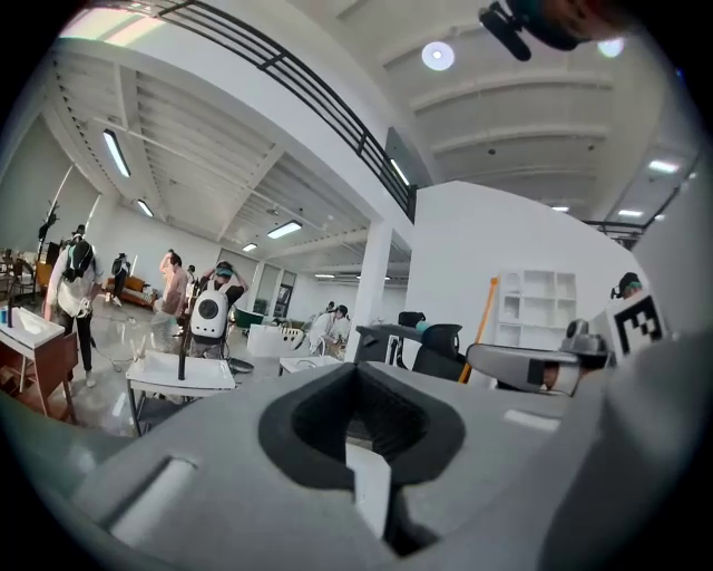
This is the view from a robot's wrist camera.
Input: farther from camera: the point at column 392, row 177 or the point at column 236, row 325?
1) the point at column 392, row 177
2) the point at column 236, row 325
Output: 2)
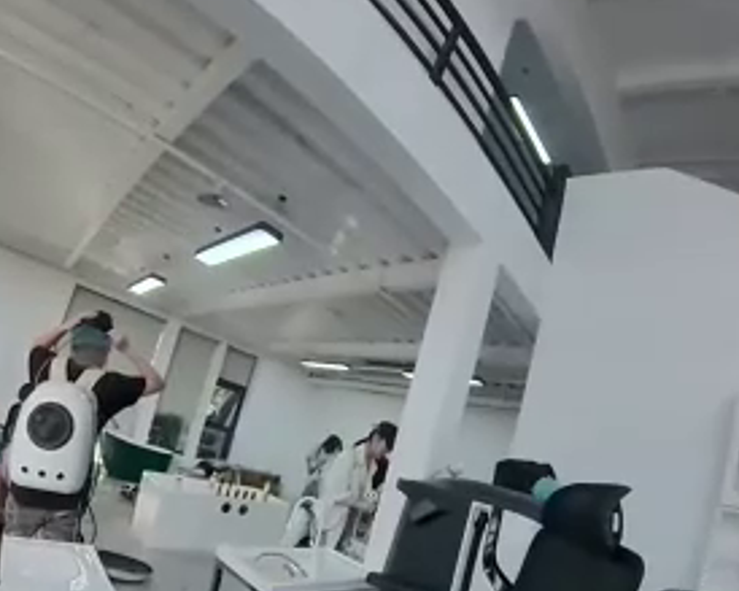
Input: farther from camera: the point at column 721, row 260 or the point at column 287, row 362?
1) the point at column 287, row 362
2) the point at column 721, row 260
Output: 1)
